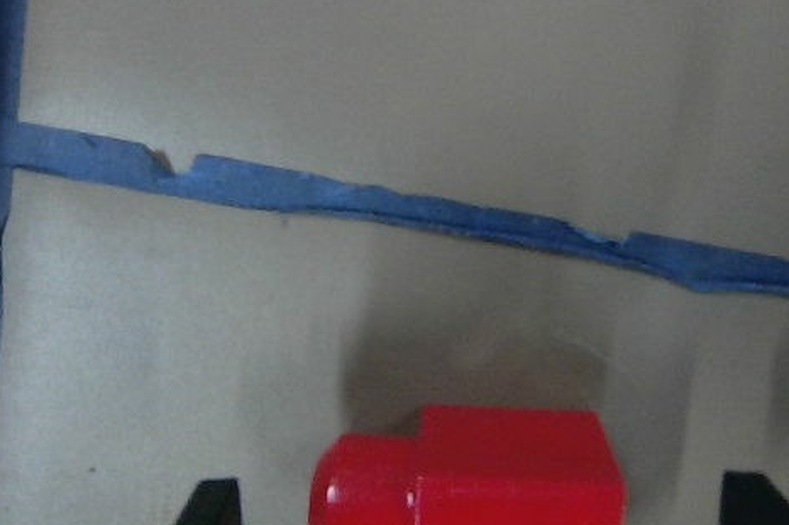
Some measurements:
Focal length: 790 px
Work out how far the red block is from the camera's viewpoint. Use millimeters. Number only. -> 138
